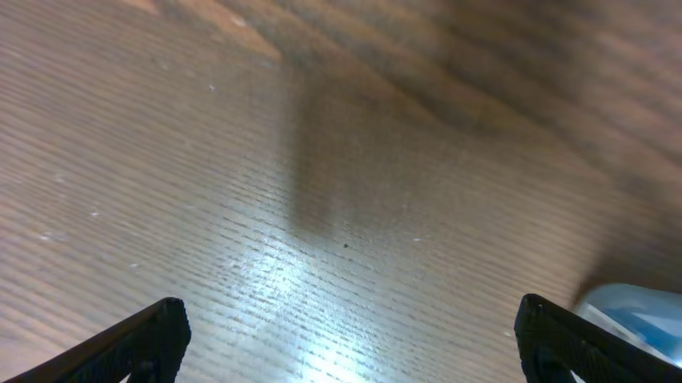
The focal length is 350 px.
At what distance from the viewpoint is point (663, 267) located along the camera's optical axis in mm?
162

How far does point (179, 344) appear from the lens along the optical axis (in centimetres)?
9.2

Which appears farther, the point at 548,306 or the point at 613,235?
the point at 613,235

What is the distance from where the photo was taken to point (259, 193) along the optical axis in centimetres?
16.6

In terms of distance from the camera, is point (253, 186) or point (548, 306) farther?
point (253, 186)

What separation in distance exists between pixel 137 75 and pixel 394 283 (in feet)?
0.518

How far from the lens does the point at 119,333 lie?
71mm

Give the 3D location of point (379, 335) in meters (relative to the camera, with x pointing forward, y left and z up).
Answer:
(0.172, -0.018, -0.071)

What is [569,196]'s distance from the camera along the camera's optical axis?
0.160 m

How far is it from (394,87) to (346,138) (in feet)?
0.104

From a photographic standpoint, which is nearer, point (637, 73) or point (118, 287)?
point (637, 73)

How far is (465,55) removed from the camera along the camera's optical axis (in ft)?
0.507

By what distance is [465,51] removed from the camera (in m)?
0.154

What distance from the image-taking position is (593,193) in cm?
15.9

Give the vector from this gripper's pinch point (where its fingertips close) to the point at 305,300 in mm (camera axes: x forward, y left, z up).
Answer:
(76, 18, -20)

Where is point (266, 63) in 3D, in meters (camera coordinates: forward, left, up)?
(0.159, 0.035, 0.059)

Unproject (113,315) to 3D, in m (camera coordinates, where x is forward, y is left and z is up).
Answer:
(0.177, 0.119, -0.064)

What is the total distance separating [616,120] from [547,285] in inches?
3.23

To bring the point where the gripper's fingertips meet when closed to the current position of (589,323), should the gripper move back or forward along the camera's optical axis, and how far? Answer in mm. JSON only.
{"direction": "back", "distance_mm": 22}

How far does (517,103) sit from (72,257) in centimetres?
22.9

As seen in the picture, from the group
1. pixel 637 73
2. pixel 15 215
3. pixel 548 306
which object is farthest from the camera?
pixel 15 215

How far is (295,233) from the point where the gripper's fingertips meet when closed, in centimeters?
7.7

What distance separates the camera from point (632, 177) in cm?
15.7

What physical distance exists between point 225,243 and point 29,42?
0.436ft

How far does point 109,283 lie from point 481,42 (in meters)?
0.215

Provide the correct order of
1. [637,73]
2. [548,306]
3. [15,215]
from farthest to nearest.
[15,215] → [637,73] → [548,306]

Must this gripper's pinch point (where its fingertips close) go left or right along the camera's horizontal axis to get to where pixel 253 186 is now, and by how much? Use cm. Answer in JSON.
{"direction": "left", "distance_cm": 4.2}
